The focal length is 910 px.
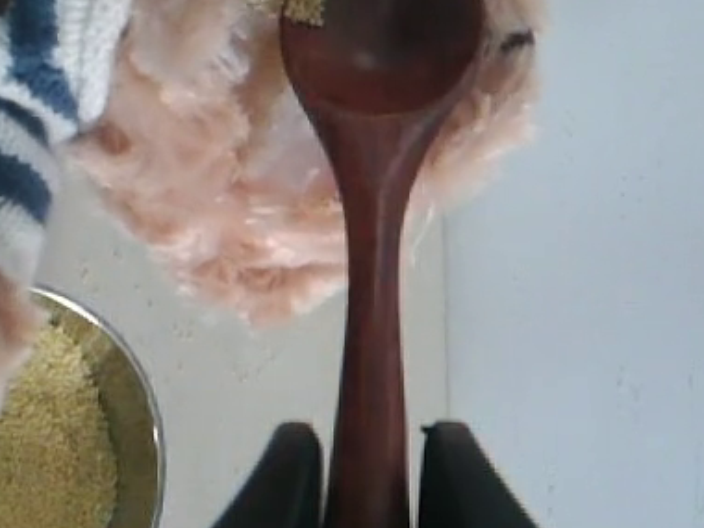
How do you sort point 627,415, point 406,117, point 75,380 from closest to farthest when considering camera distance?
point 406,117 < point 75,380 < point 627,415

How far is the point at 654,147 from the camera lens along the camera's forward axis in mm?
452

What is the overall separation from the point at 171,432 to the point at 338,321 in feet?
0.375

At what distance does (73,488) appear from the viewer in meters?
0.311

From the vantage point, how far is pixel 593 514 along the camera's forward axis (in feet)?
1.604

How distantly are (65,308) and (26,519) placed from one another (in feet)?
0.233

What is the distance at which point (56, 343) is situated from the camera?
303mm

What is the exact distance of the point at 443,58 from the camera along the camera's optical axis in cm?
15.3

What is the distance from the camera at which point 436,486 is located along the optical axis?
9.9 cm

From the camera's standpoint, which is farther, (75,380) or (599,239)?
(599,239)

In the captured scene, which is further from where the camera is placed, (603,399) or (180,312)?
(603,399)

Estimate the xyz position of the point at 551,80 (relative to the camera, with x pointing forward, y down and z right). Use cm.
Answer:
(48.7, -9.9, 10.7)

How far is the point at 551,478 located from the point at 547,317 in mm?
89

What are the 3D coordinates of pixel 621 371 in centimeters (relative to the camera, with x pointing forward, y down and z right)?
(47.2, 5.6, 14.0)

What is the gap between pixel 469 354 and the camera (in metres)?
0.539

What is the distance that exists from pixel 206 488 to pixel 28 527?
0.384 ft

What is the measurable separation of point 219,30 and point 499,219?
36.9 cm

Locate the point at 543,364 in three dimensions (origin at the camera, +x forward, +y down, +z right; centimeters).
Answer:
(50.4, 5.5, 10.6)

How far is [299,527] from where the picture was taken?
0.295ft

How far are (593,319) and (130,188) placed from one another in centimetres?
34.6

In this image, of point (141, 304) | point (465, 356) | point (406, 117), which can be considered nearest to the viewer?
point (406, 117)

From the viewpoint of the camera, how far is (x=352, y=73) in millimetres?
154

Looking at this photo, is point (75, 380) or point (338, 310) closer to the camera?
point (75, 380)
